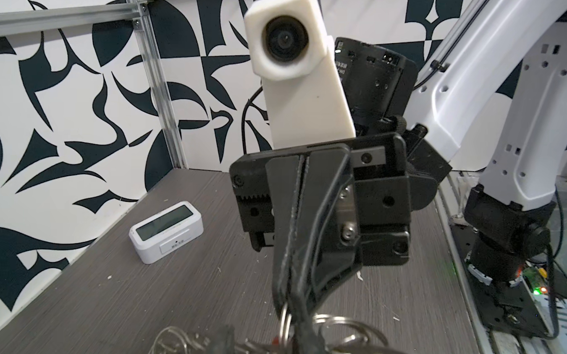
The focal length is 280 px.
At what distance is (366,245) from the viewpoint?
0.166m

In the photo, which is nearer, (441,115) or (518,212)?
(441,115)

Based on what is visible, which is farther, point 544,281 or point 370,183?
point 544,281

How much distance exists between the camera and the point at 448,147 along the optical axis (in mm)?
266

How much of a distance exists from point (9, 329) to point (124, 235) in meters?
0.230

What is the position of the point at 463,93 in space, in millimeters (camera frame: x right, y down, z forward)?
(153, -67, 255)

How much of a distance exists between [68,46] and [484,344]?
2.805 ft

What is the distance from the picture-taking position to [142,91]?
29.78 inches

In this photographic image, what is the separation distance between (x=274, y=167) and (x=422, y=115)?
16.9cm

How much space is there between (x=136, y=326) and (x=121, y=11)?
0.648 metres

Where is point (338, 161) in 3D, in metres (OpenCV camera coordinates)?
(0.027, -0.007, 0.143)

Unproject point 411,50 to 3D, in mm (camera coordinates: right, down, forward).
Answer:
(272, -252, 631)

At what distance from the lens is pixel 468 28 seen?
0.258 metres

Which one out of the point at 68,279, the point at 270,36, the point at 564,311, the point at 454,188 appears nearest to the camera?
the point at 270,36

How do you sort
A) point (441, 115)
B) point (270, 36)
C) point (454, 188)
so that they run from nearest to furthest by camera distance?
point (270, 36)
point (441, 115)
point (454, 188)

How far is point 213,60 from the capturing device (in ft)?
2.421

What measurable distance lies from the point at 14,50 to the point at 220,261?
0.506 meters

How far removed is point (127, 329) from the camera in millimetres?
418

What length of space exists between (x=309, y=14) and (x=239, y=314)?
417mm

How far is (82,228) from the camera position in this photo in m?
0.599

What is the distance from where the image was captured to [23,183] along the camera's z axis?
485mm

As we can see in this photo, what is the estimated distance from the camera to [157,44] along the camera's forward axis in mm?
752

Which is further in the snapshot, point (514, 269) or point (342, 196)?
point (514, 269)
